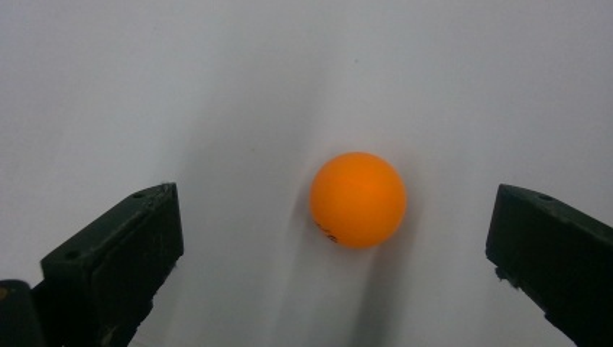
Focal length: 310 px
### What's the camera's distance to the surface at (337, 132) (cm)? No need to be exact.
Depth: 16 cm.

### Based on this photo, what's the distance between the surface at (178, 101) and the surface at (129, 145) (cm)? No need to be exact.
Somewhere around 4 cm.

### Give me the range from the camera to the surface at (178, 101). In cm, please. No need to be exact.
Roughly 18 cm from the viewpoint.

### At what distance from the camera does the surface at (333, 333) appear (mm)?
Close to 140 mm.

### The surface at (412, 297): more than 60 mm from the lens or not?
yes

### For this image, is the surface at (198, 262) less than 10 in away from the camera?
yes

